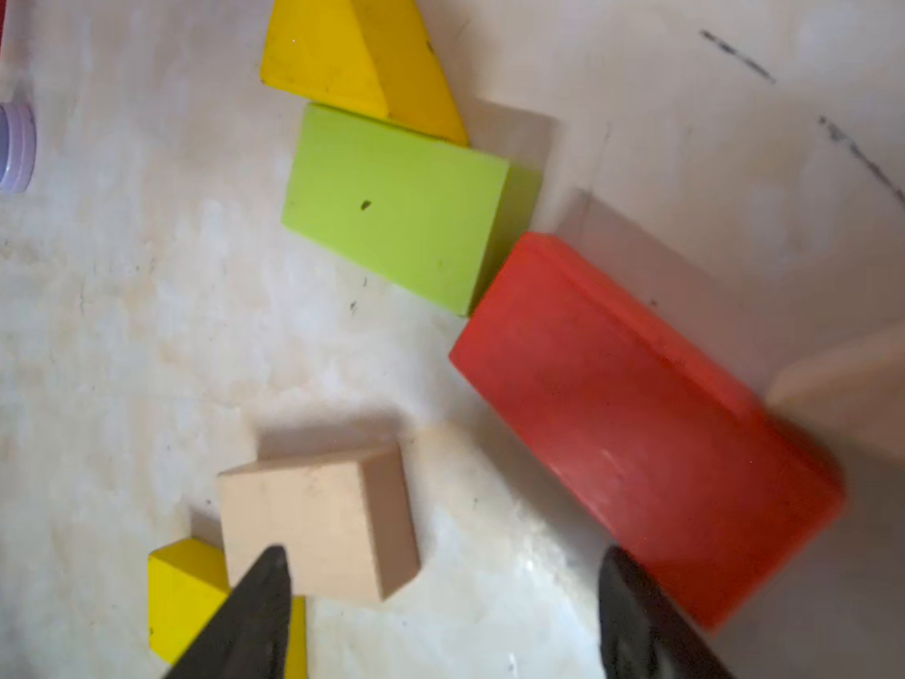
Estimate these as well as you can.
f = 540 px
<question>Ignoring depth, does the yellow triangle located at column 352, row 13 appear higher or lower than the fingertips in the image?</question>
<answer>Higher</answer>
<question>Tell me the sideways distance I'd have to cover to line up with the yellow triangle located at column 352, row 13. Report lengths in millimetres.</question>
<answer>Left: 16 mm</answer>
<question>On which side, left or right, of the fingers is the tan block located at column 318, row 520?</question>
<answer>Left</answer>
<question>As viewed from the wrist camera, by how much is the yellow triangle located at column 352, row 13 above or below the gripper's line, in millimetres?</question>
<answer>Up: 84 mm</answer>
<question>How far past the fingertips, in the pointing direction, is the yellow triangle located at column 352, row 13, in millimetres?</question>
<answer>Approximately 52 mm</answer>
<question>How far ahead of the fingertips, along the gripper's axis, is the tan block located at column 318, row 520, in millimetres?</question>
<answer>Approximately 30 mm</answer>
